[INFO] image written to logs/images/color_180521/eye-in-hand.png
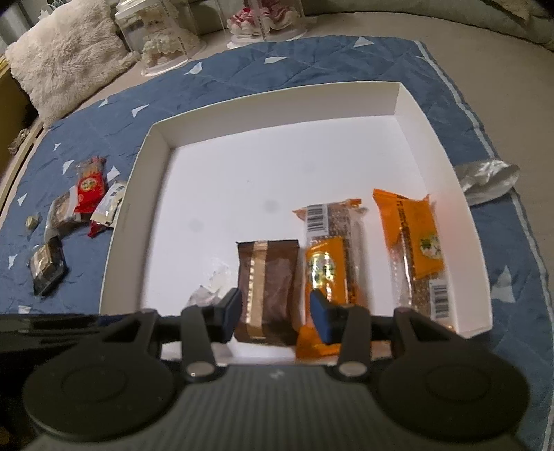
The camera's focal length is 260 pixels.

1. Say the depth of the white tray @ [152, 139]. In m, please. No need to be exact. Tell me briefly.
I'd estimate 0.29 meters.
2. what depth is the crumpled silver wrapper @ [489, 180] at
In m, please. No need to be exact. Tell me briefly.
About 0.20 meters from the camera.
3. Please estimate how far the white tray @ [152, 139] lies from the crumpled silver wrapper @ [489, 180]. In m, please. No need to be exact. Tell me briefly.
About 0.40 meters apart.
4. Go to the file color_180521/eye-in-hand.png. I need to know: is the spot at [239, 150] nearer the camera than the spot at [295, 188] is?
No.
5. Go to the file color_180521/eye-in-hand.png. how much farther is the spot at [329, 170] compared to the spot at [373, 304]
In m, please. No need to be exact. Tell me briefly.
The spot at [329, 170] is farther by 0.07 meters.
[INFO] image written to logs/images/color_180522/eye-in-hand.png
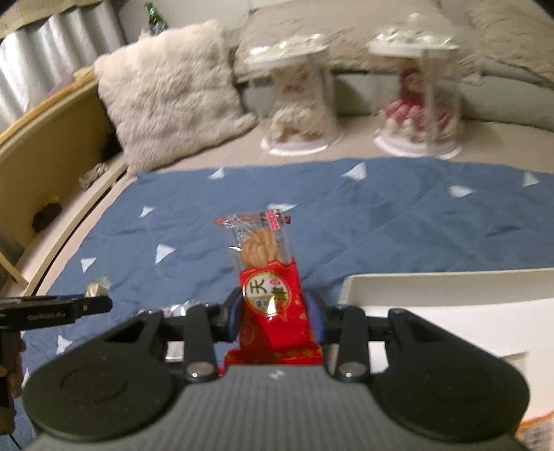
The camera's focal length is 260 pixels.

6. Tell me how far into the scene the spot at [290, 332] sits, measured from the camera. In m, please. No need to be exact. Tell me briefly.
About 0.13 meters from the camera.
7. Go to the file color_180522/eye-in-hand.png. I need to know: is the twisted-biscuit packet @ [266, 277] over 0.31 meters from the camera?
No.
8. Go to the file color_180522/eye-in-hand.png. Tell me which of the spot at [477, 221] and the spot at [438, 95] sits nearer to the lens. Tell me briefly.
Pretty sure it's the spot at [477, 221].
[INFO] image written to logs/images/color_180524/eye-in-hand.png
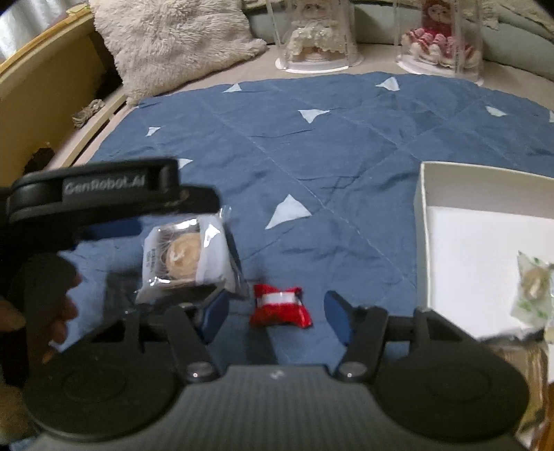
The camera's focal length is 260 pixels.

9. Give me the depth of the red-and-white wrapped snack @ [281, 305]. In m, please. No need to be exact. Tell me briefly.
Close to 0.18 meters.
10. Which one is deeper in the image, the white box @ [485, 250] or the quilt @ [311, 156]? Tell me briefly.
The quilt is more distant.
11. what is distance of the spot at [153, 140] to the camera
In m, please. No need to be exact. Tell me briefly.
I'd estimate 0.35 meters.
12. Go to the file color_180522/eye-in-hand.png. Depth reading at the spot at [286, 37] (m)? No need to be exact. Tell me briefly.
0.52 meters, roughly.
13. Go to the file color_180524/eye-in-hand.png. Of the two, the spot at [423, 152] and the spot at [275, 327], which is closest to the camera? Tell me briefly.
I'd say the spot at [275, 327].
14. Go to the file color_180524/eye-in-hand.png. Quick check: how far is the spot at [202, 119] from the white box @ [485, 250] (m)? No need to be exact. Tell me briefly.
My estimate is 0.39 meters.
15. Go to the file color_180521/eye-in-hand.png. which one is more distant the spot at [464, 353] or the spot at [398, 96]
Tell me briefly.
The spot at [398, 96] is the farther one.
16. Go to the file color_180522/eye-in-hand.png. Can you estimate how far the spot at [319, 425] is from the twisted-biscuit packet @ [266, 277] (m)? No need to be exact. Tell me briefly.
Somewhere around 0.10 meters.
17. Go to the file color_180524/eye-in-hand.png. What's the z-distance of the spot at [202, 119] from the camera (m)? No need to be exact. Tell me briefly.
I'd estimate 0.35 meters.
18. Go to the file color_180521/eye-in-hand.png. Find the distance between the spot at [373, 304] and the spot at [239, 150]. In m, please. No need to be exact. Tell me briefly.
They're about 0.22 meters apart.
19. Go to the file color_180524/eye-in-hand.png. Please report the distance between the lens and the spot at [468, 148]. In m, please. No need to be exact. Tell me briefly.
Somewhere near 0.22 meters.
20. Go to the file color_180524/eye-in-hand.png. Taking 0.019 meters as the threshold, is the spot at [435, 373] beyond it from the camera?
Yes.
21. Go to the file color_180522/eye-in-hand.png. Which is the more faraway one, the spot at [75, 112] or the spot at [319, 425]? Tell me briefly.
The spot at [75, 112] is further away.
